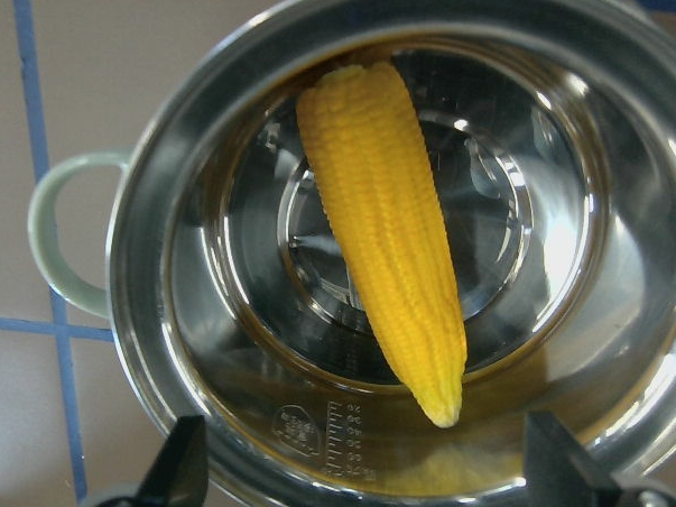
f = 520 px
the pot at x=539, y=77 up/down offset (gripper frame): up 119 millimeters
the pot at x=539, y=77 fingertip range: 161 millimeters
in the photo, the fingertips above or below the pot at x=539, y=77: below
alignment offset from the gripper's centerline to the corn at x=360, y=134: right 3 millimeters, up 94 millimeters
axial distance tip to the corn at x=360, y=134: 54 millimeters
